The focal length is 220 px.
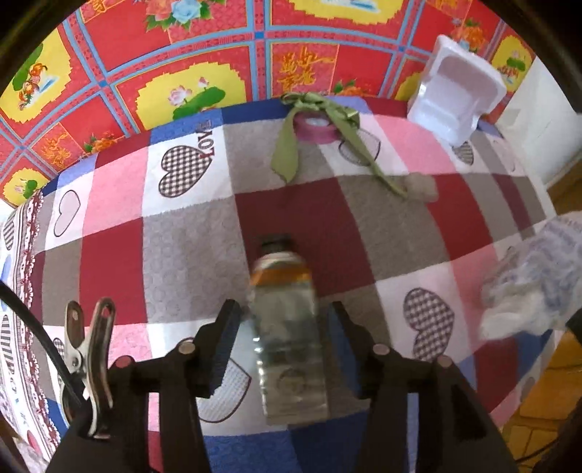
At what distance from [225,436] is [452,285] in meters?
0.188

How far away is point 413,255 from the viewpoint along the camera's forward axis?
0.445 feet

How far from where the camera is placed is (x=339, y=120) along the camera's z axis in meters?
0.157

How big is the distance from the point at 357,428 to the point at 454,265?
5.35 inches

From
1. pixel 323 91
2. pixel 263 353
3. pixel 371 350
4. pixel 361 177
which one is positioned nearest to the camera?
pixel 371 350

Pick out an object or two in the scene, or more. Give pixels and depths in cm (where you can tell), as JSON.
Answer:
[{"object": "grey fluff wad", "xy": [422, 186], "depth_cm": 14.3}, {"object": "green ribbon bow", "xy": [313, 106], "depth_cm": 15.4}, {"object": "clear plastic bottle", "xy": [287, 338]}, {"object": "bed", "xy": [364, 233], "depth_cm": 14.0}, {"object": "red floral sheet", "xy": [218, 47]}, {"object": "white moulded foam insert", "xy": [455, 91]}]

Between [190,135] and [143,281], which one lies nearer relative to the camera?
[143,281]

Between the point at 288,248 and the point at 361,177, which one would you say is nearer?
the point at 288,248

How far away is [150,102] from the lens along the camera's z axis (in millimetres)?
155

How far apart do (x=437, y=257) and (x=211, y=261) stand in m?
0.159

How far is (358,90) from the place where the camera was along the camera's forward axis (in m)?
0.193

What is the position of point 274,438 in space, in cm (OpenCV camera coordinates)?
(-0.4, 11.5, 9.8)

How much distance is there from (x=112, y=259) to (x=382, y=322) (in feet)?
0.641

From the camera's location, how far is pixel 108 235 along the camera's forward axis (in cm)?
14.1

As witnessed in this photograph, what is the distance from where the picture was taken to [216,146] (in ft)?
0.543

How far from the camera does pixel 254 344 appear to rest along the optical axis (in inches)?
4.65

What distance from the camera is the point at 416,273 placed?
0.432 ft

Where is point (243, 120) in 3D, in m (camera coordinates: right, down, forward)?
(-0.034, -0.116, 0.176)
